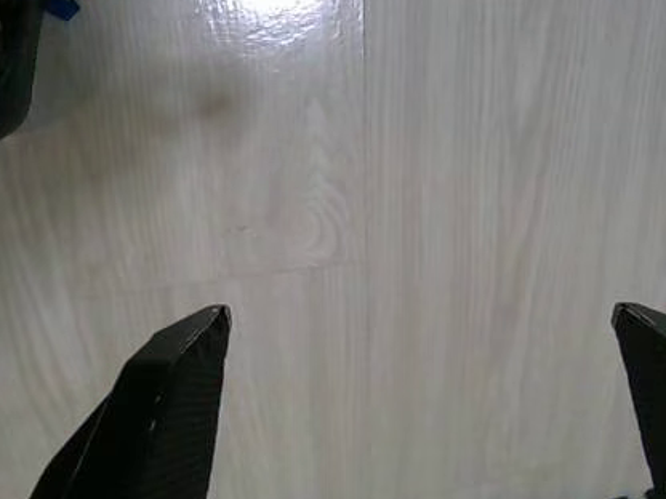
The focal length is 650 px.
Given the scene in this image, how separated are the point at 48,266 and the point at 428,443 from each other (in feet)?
1.016

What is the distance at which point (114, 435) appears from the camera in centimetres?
7.7

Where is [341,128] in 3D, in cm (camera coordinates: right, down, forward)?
(0.6, -7.4, 40.0)

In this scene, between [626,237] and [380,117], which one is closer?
[380,117]

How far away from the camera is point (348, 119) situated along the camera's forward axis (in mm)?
398

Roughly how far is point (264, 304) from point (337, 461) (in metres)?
0.152

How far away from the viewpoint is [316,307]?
45.0 cm

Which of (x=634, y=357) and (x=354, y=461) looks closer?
(x=634, y=357)

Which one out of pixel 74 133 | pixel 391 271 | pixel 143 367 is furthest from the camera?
pixel 391 271

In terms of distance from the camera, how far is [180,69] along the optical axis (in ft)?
1.210

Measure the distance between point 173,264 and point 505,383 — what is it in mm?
273

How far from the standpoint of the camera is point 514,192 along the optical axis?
441 millimetres

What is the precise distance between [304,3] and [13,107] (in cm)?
16.3

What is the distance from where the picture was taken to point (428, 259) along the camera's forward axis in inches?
17.78

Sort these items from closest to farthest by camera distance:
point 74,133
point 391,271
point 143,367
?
1. point 143,367
2. point 74,133
3. point 391,271

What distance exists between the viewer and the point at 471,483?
0.547 metres

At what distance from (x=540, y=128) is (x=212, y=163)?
8.42 inches

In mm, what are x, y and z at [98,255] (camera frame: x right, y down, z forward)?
(-142, 3, 404)

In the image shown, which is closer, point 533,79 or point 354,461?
point 533,79

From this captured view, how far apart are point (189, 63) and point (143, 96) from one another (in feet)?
0.106

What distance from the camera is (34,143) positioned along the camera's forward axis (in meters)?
0.370

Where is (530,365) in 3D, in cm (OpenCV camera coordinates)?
(15.7, 9.2, 50.9)

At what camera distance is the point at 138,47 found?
1.180ft
